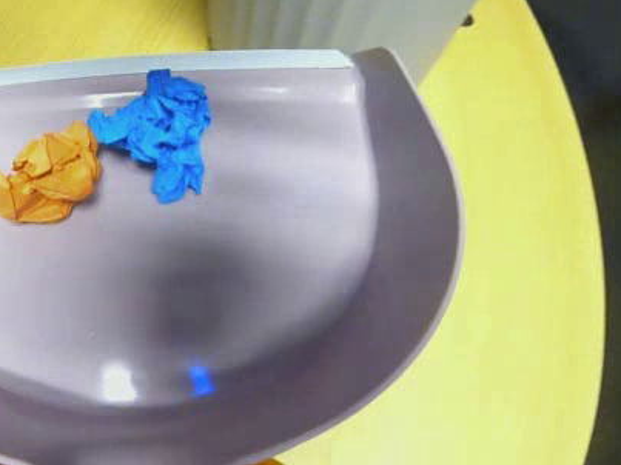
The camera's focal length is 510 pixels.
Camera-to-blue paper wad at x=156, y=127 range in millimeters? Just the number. 160
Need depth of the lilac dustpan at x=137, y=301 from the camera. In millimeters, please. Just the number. 150
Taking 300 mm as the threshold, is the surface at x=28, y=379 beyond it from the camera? nope
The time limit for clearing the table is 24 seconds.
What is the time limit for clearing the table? 24 seconds
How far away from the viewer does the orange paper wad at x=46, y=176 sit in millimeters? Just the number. 146
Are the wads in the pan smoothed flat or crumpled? Crumpled up
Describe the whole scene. A smooth, pale greyish-lilac pan with a curved rim is seen from above a table with a rounded edge. Two brightly coloured wads, one orange and one blue, lie in the pan. A white ribbed container stands behind it.
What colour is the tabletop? The tabletop is yellow.
